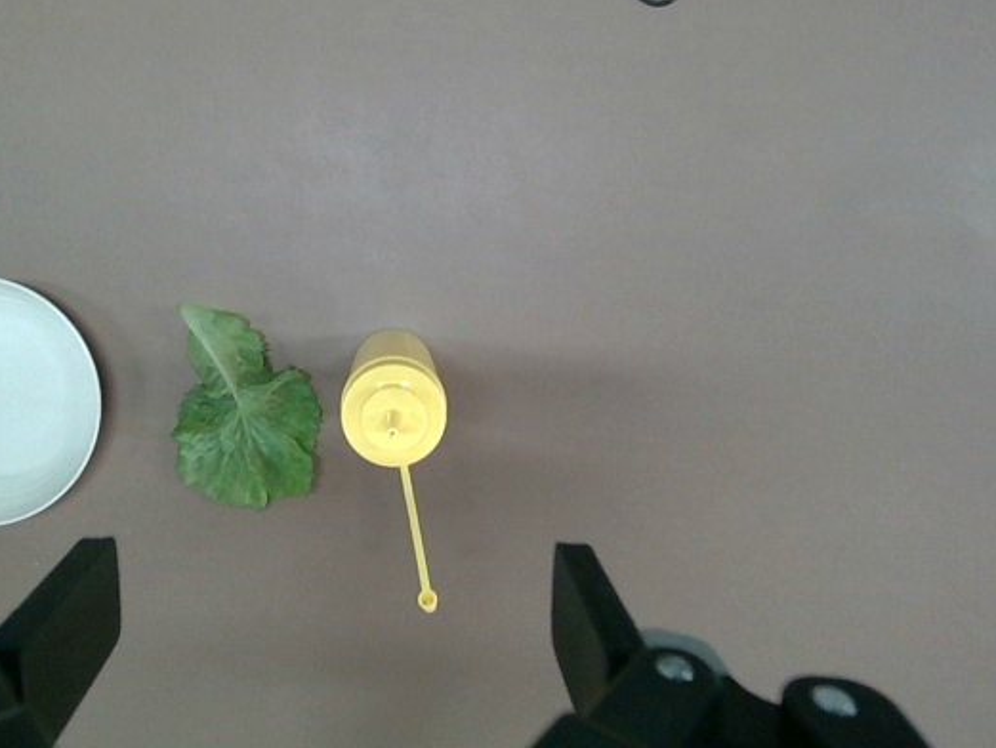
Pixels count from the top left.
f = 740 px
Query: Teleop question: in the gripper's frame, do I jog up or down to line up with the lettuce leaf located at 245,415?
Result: You'd move down.
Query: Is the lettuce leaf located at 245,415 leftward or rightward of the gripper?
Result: Going by the photo, left.
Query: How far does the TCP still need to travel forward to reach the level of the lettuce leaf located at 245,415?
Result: 40.4 centimetres forward.
